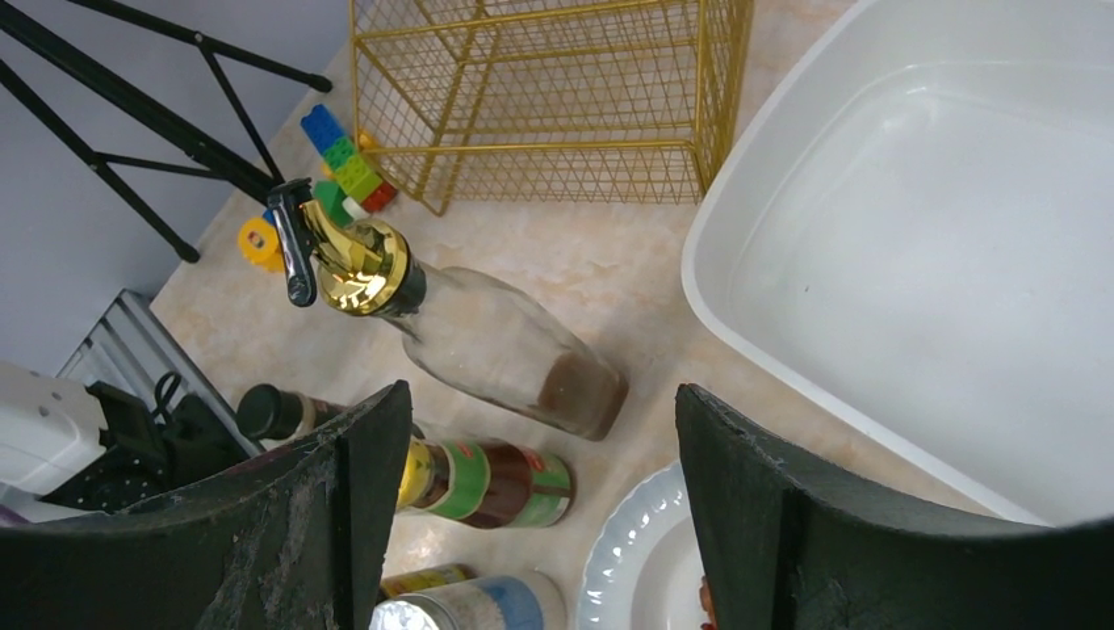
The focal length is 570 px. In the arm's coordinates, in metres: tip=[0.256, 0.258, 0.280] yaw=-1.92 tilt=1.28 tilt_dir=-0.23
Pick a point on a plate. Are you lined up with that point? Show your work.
Plate: pixel (644, 570)
Spot straight below the gripper: (690, 492)
Offset right in the picture ~ -0.027 m
Offset up in the picture ~ -0.047 m
Picture right, in the arm's axes = (cos(yaw), sin(yaw)) = (cos(-1.92), sin(-1.92)) = (-0.342, -0.940)
Picture up, in the arm's axes = (-sin(yaw), cos(yaw)) = (0.940, -0.342)
Move = offset right * picture right + offset up * picture up = -0.027 * (-0.342, -0.940) + (-0.047) * (0.940, -0.342) = (-0.035, 0.041) m
Goal = tip + move = (0.256, 0.258) + (-0.035, 0.041) = (0.221, 0.299) m
Length of the move = sqrt((-0.035)**2 + 0.041**2) = 0.054 m
Lined up (within 0.02 m)? 0.054 >= 0.02, so no
